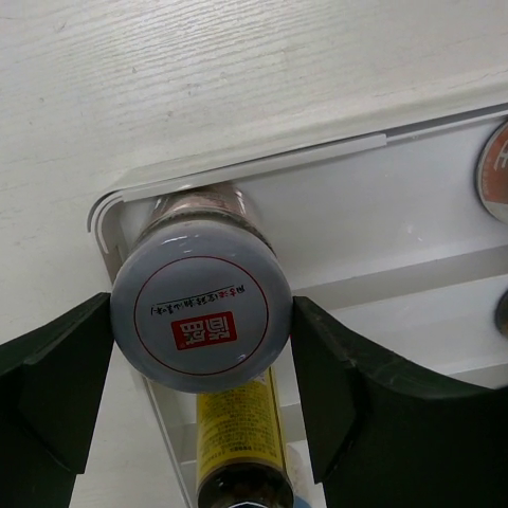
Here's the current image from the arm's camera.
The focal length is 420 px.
1. How far are the fingers' ends from the grey-lidded jar?
Approx. 1.8 cm.
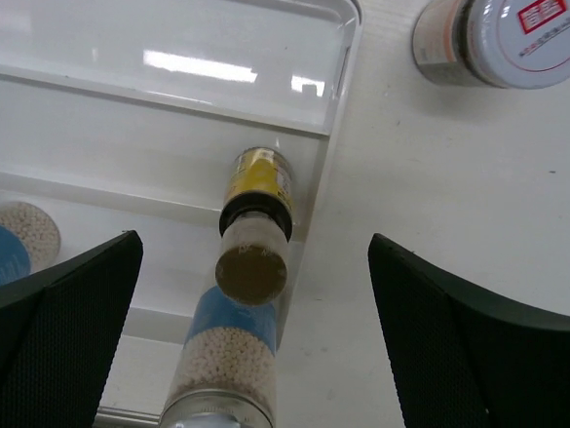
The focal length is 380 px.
2. How far are the fingers' ends from the tray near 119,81?
Approx. 18.5 cm.
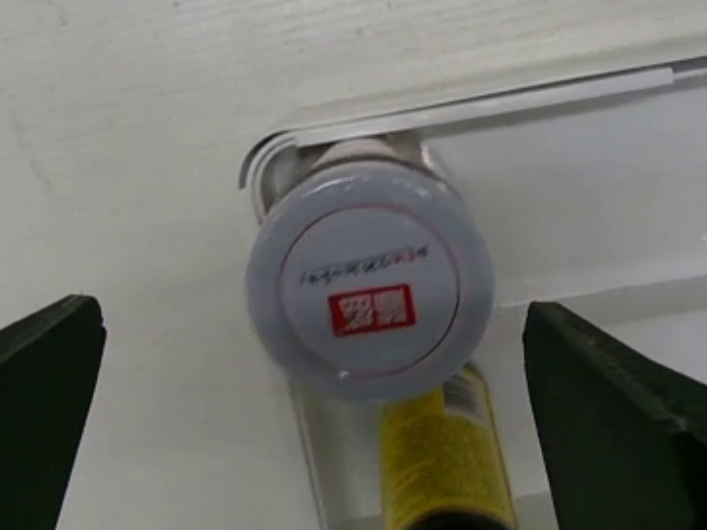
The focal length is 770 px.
3. How far are the fingers' ends from the grey-lidded jar?
Approx. 4.1 cm.
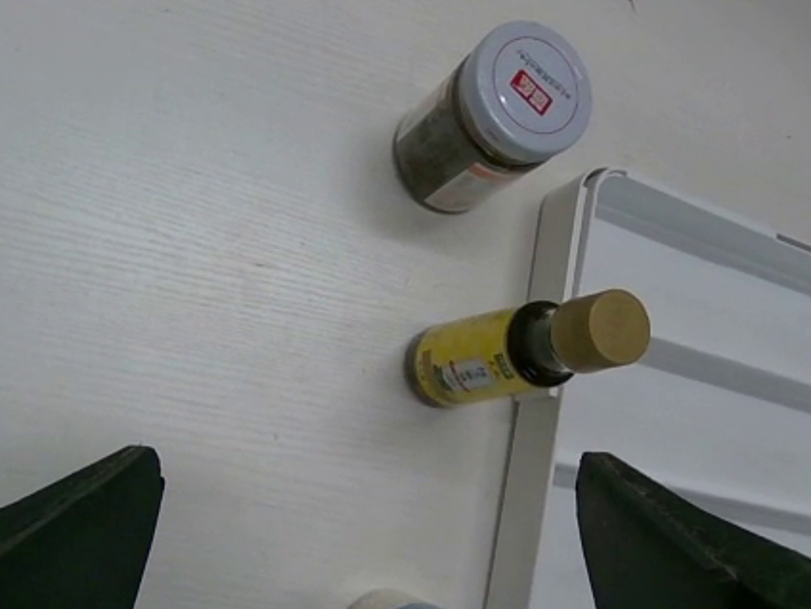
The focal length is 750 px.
4. How far are the fingers' ends from the grey-lidded jar near 513,106?
Approx. 23.2 cm.
